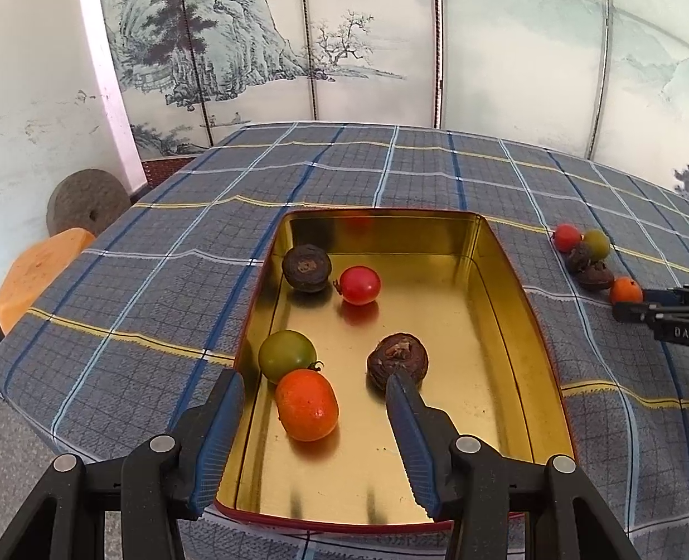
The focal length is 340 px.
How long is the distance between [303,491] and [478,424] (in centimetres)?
11.4

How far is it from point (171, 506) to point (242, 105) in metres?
1.43

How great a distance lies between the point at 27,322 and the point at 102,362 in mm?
156

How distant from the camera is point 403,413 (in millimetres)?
97

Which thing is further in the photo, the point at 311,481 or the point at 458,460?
the point at 311,481

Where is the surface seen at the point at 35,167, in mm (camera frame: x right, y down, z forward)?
(-1318, -510, 969)

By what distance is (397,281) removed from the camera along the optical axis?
0.29 meters

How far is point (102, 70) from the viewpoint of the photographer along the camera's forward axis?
1.12m

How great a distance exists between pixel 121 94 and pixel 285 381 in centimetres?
177.2

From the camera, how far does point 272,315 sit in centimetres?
25.6

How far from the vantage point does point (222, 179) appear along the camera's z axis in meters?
0.47

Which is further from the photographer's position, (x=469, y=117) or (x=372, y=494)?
(x=469, y=117)

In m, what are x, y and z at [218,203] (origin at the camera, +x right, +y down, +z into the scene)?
(-0.159, -0.098, 0.409)

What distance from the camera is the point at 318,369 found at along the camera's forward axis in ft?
0.74

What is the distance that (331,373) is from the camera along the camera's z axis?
0.737ft

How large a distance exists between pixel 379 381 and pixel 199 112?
1469 millimetres

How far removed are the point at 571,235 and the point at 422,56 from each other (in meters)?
0.78

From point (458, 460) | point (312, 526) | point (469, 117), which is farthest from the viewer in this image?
point (469, 117)

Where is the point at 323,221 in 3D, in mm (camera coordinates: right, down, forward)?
(-18, -50, 292)

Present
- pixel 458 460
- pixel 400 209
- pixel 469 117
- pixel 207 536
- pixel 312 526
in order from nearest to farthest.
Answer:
pixel 458 460
pixel 312 526
pixel 207 536
pixel 400 209
pixel 469 117

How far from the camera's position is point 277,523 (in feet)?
0.37

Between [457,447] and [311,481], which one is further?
[311,481]

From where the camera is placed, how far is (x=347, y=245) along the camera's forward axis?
0.31 meters
